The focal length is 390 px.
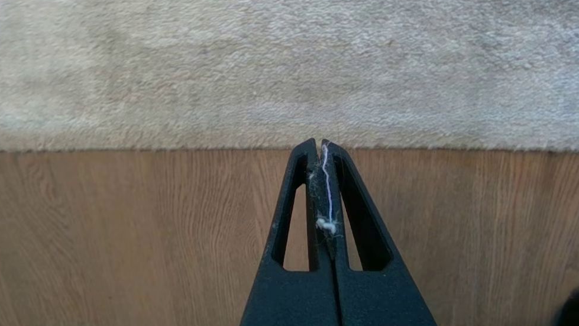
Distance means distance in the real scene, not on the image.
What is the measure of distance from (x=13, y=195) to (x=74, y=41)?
0.248 meters

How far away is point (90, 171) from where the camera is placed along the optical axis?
0.488 metres

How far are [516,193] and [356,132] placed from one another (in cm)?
20.1

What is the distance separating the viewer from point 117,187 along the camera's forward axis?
1.615 feet

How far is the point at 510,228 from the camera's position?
460mm

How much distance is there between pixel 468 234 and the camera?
0.467m

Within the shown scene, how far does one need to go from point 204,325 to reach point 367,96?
0.400 m

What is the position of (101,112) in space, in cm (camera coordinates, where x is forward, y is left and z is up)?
(44.7, 21.8, 5.9)

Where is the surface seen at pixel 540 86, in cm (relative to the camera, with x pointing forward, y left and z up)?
(38.9, -25.1, 7.7)

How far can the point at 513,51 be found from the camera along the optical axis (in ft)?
1.251

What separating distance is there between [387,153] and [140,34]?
29.8 cm

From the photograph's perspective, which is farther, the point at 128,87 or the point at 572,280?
the point at 572,280

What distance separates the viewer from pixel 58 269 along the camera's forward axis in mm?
556

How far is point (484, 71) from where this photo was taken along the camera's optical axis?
39.1cm

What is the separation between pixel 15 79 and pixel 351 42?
38.2 centimetres

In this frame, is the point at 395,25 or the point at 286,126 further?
the point at 286,126

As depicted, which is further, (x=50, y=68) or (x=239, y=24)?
(x=50, y=68)

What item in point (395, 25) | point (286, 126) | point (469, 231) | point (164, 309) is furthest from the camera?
point (164, 309)

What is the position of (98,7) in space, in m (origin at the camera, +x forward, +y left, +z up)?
(0.403, 0.199, 0.162)

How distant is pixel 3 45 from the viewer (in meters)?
0.428

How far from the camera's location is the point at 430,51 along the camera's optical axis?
389mm

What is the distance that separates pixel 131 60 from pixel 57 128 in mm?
133

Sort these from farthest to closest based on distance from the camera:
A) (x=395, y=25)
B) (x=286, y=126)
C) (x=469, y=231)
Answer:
(x=469, y=231) > (x=286, y=126) > (x=395, y=25)
